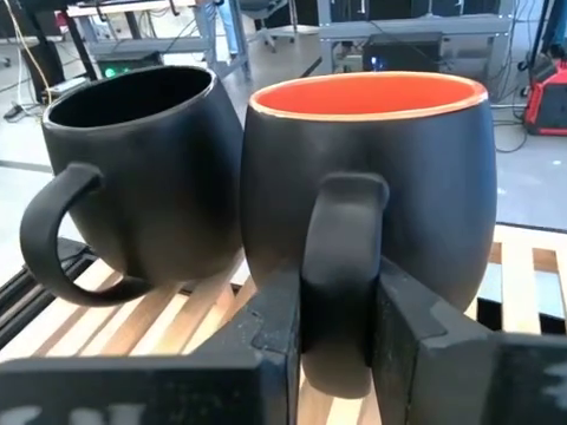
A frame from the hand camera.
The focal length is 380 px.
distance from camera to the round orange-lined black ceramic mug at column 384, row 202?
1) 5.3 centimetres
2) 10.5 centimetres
2
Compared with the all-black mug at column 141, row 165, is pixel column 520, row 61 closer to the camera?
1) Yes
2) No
2
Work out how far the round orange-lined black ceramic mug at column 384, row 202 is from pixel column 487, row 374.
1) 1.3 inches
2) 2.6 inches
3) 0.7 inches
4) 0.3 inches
2
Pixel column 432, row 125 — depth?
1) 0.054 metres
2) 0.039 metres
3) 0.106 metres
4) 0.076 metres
3
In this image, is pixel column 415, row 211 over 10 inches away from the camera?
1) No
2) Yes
1
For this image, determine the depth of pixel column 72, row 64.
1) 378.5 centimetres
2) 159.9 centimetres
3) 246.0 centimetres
1
